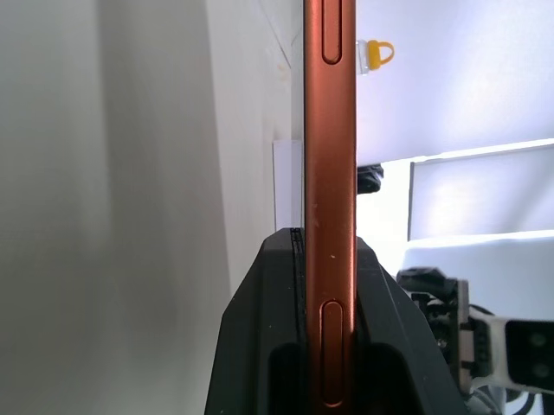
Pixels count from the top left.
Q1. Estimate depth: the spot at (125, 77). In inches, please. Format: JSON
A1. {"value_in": 4.2}

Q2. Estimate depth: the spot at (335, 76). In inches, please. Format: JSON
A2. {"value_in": 2.5}

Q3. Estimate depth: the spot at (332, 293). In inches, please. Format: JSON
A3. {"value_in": 2.4}

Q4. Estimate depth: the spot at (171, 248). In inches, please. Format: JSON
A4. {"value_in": 4.8}

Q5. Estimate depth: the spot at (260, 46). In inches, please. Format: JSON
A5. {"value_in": 10.0}

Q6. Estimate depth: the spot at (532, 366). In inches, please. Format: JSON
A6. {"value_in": 8.4}

